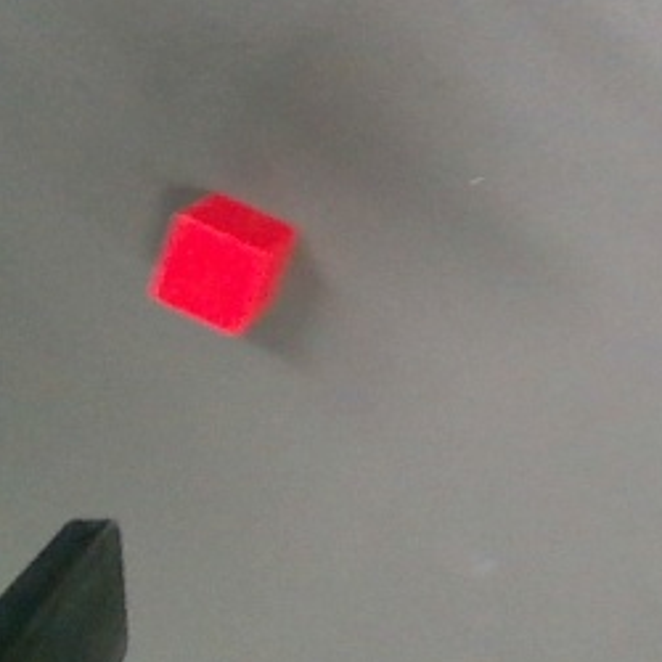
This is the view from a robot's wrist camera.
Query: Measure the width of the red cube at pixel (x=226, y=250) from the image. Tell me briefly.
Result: Width-wise, the red cube at pixel (x=226, y=250) comes in at 4.4 centimetres.
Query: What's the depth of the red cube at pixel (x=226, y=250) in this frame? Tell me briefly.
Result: In this image, the depth of the red cube at pixel (x=226, y=250) is roughly 37.7 centimetres.
